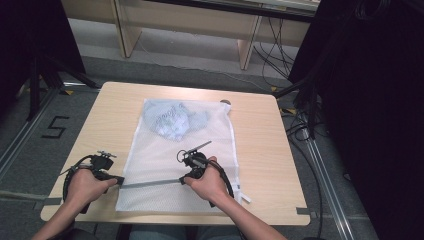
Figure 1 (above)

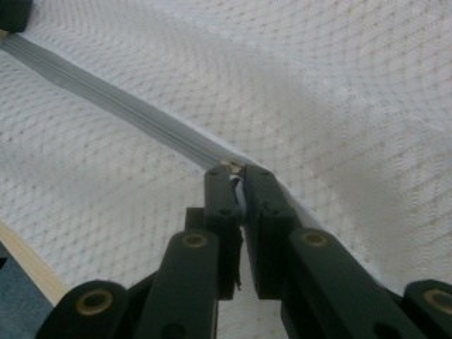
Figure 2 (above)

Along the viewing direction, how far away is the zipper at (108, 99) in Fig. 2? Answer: 6.9in
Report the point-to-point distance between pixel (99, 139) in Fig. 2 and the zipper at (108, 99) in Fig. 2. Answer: 0.9in
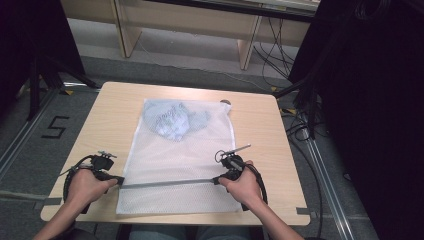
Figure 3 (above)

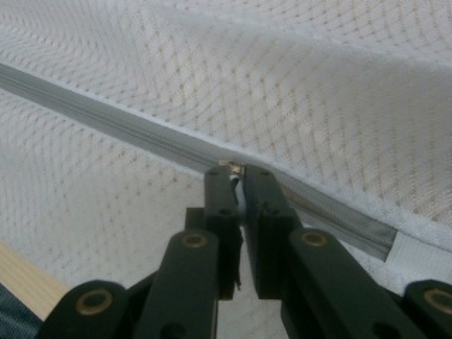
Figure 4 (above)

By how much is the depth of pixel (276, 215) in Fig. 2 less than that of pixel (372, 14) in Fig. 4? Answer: 2.5in
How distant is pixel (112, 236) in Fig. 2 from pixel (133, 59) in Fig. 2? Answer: 4.0in
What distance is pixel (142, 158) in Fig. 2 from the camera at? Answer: 6.5in
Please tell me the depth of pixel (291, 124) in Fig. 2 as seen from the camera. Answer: 5.9in
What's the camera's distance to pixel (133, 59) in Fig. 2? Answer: 6.9in
